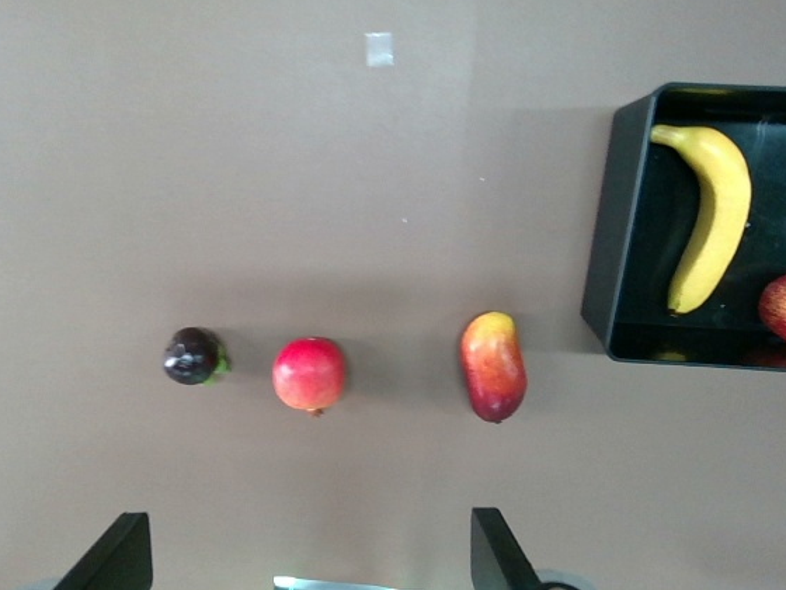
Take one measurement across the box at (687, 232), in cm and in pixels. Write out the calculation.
Physical size ≈ 24.3 cm
Edge pixels: (687, 83), (687, 364)
Size in pixels = 364 − 83 = 281 px
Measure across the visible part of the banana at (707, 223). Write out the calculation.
Physical size ≈ 16.3 cm
Edge pixels: (697, 127), (714, 290)
Size in pixels = √((714 − 697)² + (290 − 127)²) = 164 px
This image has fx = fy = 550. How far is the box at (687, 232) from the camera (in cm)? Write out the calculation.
Depth = focal length × physical size ÷ size in pixels = 550 × 24.3 ÷ 281 = 47.6 cm
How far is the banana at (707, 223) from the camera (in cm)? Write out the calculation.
Depth = focal length × physical size ÷ size in pixels = 550 × 16.3 ÷ 164 = 54.7 cm
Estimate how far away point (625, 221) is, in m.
0.48
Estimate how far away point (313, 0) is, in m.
0.52
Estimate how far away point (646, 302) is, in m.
0.59
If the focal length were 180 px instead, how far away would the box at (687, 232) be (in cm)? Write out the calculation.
Depth = focal length × physical size ÷ size in pixels = 180 × 24.3 ÷ 281 = 15.6 cm
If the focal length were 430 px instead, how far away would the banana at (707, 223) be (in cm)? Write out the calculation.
Depth = focal length × physical size ÷ size in pixels = 430 × 16.3 ÷ 164 = 42.7 cm
